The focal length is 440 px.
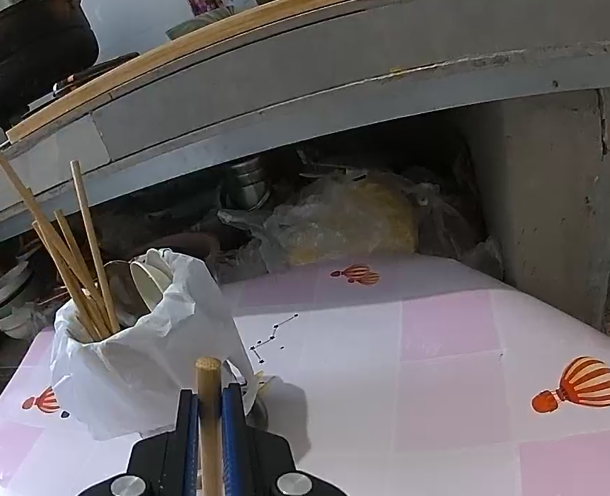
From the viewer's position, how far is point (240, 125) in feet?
1.204

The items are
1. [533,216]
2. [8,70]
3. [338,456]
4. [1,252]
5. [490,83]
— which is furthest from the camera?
[1,252]

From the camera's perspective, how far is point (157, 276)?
279 mm

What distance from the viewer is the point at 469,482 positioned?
0.264 meters

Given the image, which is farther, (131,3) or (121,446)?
(131,3)

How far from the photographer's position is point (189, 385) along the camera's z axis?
0.269 metres

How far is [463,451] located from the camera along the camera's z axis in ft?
0.942

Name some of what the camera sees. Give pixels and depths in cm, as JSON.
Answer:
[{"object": "pink table", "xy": [459, 395], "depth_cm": 33.5}, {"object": "utensil holder", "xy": [140, 352], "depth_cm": 25.2}]

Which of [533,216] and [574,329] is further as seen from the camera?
[533,216]

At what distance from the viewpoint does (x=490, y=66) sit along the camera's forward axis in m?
0.309

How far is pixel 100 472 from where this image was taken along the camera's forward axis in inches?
13.73

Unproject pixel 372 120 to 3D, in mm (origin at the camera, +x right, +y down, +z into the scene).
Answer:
(67, -119, 396)

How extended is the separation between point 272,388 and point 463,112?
46.3cm

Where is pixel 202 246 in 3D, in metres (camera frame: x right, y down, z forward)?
(-0.189, -0.004, 0.788)

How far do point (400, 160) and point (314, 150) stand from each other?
0.605 feet

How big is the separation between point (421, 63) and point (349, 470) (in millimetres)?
318

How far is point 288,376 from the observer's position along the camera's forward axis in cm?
41.0

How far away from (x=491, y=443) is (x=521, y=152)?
10.49 inches
